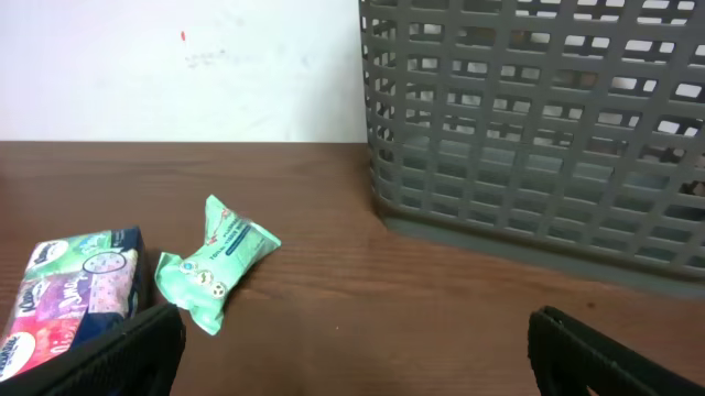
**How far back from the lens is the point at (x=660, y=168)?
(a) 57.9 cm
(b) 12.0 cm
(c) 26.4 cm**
c

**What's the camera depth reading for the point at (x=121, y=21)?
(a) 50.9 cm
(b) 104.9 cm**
a

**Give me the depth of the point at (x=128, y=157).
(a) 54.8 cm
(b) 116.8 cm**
a

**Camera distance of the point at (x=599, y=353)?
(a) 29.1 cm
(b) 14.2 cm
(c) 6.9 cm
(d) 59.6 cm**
c

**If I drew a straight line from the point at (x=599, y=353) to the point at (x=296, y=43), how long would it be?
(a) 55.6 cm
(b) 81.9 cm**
a

